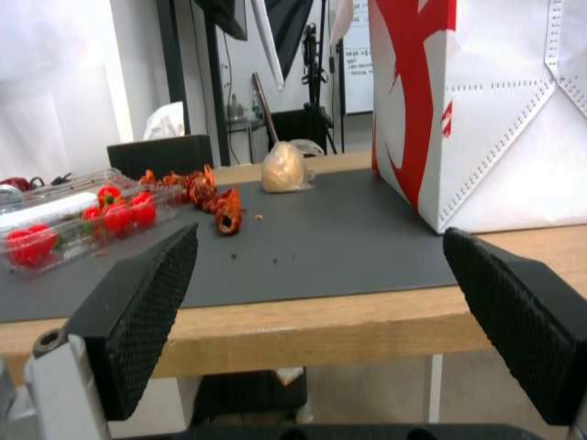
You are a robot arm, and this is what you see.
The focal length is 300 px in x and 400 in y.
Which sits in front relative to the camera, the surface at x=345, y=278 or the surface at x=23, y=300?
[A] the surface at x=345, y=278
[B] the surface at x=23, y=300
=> A
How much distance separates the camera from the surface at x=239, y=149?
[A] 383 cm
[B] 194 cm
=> B
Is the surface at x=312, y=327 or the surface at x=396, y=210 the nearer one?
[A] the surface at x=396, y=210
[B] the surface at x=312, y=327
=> B
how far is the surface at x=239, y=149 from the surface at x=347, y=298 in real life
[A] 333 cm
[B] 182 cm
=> B
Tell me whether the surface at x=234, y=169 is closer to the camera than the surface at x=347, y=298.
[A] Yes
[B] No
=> B
